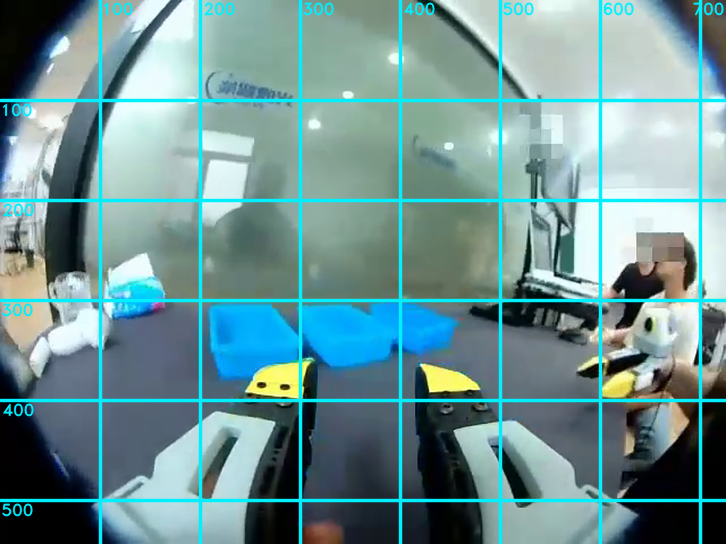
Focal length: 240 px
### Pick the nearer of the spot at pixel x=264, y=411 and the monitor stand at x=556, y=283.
Looks like the spot at pixel x=264, y=411.

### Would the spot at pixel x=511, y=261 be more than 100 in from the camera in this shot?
no

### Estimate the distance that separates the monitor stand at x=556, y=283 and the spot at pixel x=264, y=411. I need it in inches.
I'd say 32.7 in.

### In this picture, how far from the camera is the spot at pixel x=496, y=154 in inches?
The spot at pixel x=496, y=154 sits about 39.8 in away.

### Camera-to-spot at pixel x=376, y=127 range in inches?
It's about 24.9 in away.

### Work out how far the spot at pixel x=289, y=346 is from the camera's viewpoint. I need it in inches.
11.2 in.

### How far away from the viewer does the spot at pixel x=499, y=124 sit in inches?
Approximately 40.0 in.

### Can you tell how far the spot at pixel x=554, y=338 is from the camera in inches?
About 20.4 in.

